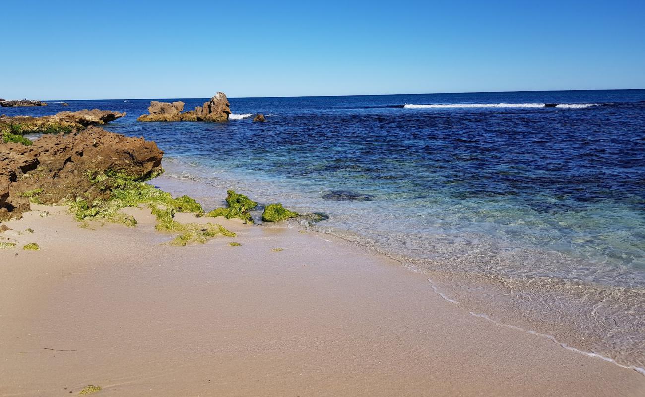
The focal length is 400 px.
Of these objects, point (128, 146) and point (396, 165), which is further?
point (396, 165)

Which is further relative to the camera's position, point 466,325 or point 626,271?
point 626,271

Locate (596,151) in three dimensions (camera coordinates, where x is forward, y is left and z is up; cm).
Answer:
(1689, -1149, 197)

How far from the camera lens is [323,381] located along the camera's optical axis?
328 cm

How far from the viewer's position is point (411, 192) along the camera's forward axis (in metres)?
10.8

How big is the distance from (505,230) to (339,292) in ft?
13.9

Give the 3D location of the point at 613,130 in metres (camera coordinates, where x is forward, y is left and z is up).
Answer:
(24.75, -17.87, 4.19)

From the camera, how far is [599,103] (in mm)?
58312

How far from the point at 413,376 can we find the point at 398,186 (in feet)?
27.9

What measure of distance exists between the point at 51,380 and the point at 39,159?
23.0ft

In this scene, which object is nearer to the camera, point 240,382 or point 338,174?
point 240,382

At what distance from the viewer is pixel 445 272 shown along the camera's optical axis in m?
5.77

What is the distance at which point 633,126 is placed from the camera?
2634 centimetres

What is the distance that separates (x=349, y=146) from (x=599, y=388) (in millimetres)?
18691

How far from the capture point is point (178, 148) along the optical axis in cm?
2261

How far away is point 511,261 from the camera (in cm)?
616

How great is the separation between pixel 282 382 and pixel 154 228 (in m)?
5.17

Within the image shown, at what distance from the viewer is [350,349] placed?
3.73 m

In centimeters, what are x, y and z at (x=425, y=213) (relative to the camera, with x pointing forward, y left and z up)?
(884, -227, -32)

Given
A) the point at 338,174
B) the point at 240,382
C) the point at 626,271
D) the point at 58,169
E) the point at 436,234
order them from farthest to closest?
1. the point at 338,174
2. the point at 58,169
3. the point at 436,234
4. the point at 626,271
5. the point at 240,382

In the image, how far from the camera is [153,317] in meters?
4.18

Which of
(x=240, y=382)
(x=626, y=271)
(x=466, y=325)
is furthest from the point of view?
(x=626, y=271)

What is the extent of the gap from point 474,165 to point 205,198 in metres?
9.82
